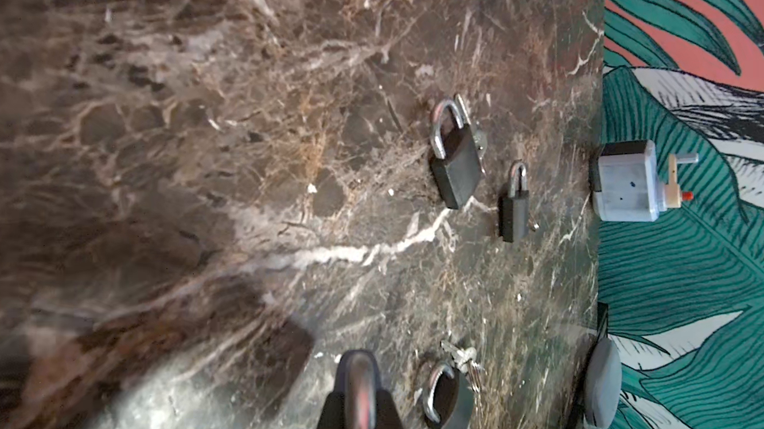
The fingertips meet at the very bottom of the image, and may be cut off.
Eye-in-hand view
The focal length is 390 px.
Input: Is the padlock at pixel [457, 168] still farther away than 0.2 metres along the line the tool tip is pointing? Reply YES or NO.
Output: NO
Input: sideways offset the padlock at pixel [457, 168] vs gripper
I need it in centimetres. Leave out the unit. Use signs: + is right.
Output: 5.2
